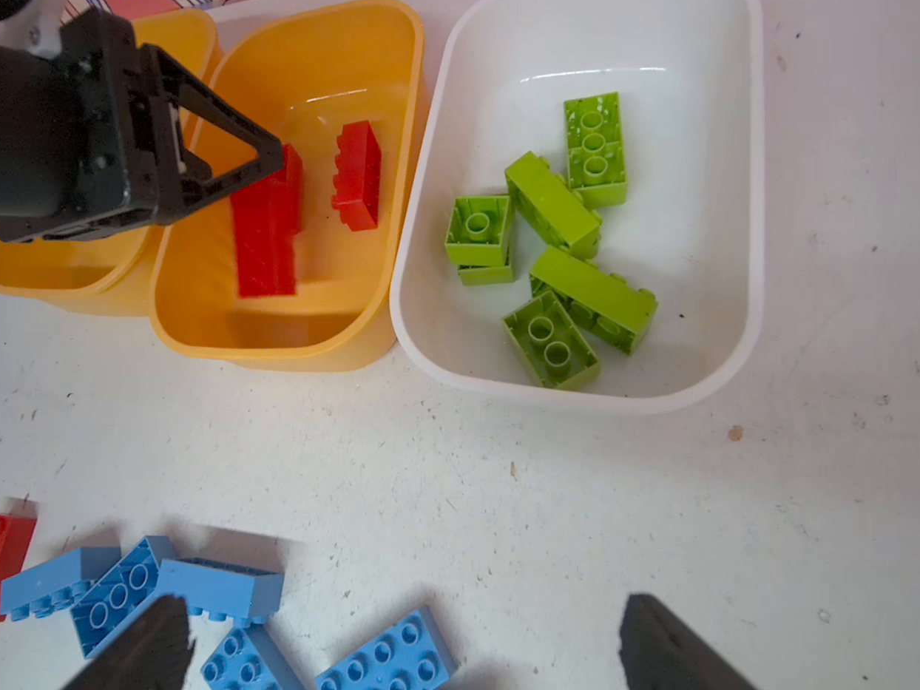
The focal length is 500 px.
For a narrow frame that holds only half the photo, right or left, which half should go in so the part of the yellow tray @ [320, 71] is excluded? right
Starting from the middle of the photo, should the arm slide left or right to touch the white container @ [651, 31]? right
